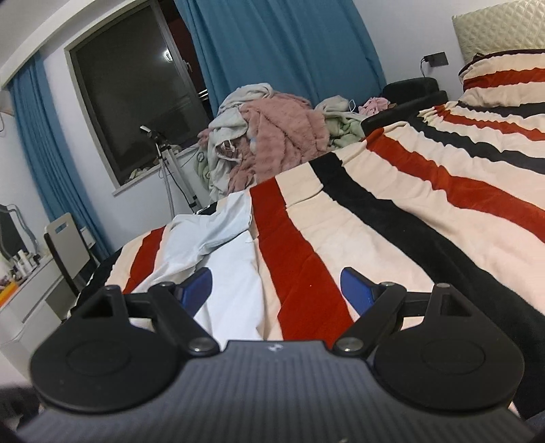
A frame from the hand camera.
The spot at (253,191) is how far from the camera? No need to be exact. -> around 31 inches
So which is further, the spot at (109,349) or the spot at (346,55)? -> the spot at (346,55)
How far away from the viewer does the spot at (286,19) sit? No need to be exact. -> around 61 inches
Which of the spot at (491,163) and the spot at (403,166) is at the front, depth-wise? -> the spot at (491,163)
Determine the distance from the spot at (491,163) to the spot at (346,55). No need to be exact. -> around 68 inches
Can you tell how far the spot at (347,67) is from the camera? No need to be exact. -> around 69 inches
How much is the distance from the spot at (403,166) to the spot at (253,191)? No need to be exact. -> around 18 inches
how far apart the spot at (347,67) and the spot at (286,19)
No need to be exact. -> around 25 inches
